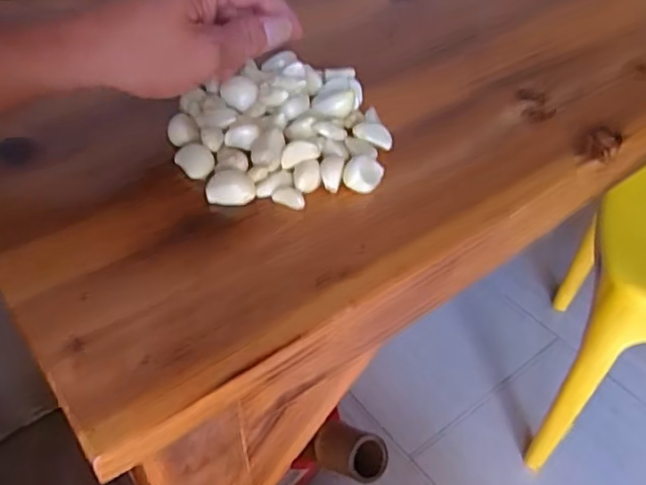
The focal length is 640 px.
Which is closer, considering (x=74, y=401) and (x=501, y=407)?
(x=74, y=401)

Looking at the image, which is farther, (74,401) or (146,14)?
(146,14)

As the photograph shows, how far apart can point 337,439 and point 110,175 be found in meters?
0.416

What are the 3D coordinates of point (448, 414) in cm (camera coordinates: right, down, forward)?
(22.7, 31.0, 114.8)

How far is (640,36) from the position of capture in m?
0.557

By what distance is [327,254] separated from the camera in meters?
0.350

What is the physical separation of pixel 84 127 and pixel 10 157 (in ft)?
0.170

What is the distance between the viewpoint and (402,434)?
3.663ft

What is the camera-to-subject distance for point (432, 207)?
37.8cm

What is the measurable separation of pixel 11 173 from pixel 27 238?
0.212 feet

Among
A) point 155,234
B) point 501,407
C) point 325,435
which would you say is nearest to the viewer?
point 155,234

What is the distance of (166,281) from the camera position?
0.339m

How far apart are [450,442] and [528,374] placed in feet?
0.725

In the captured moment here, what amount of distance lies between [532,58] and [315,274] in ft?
1.015

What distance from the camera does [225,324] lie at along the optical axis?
1.040 feet

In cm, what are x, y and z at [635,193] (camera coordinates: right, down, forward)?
(43.3, -6.8, 88.0)

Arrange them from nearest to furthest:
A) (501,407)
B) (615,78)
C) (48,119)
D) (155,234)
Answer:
(155,234)
(48,119)
(615,78)
(501,407)

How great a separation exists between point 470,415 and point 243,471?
84.0cm

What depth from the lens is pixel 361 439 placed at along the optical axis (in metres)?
0.664

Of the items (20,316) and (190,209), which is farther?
(190,209)

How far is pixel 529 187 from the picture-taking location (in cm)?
39.4

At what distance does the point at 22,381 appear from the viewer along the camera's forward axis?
1029 mm

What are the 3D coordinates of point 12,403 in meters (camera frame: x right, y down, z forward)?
(-0.520, 0.270, 1.067)
